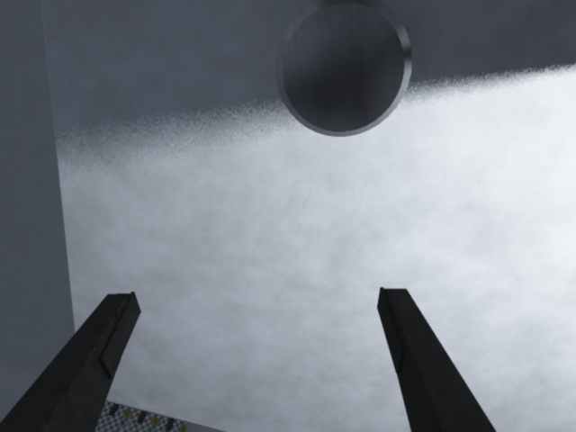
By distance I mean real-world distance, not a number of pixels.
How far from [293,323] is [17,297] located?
1763 millimetres

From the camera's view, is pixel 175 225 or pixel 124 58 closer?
pixel 124 58

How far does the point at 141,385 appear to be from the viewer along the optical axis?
54.5 cm

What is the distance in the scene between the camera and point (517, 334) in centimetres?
40.4

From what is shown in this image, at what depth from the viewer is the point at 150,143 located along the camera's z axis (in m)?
0.338

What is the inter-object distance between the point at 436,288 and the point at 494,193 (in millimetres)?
118

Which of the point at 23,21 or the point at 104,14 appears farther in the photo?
the point at 23,21

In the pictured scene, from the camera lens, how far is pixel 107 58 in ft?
0.993

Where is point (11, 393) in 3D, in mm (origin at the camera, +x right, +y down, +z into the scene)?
(-1621, 1041, 2106)

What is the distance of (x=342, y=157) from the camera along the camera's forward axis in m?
0.322

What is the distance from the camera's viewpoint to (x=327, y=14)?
0.529 feet

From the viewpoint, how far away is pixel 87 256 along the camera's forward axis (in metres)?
0.421

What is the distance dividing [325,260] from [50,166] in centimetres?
126.8

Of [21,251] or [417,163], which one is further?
[21,251]

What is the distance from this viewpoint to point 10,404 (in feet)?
7.126

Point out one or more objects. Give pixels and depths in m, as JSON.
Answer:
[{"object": "can", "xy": [343, 66], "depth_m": 0.171}]

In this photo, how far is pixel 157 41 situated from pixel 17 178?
53.21 inches

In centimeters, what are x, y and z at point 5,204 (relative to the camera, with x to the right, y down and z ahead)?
(-108.5, -4.3, 138.3)
